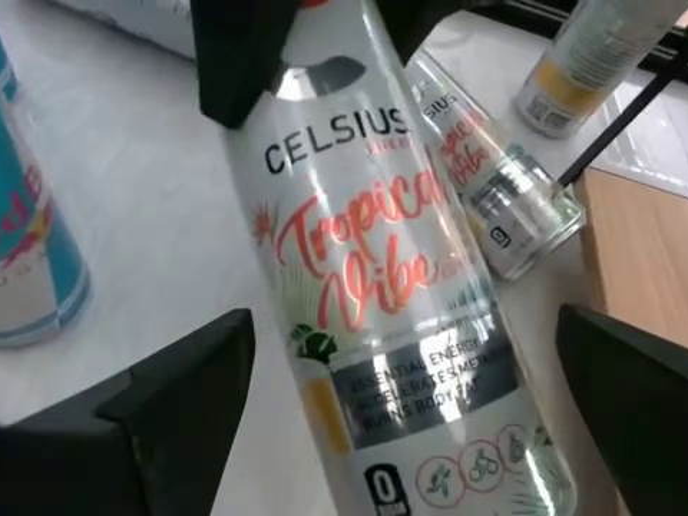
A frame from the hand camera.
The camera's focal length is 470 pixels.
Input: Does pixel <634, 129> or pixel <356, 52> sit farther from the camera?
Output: pixel <634, 129>
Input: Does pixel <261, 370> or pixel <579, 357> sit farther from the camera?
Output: pixel <261, 370>
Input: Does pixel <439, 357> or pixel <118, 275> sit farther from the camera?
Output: pixel <118, 275>
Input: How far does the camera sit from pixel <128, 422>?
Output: around 6 cm
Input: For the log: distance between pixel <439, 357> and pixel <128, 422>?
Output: around 5 cm
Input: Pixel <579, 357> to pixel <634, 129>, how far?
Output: around 38 cm
